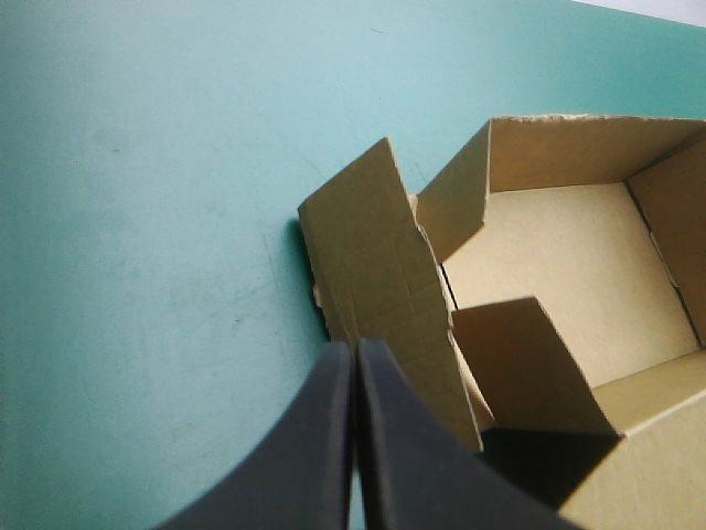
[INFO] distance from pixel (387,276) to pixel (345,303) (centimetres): 4
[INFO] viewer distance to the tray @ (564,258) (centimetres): 50
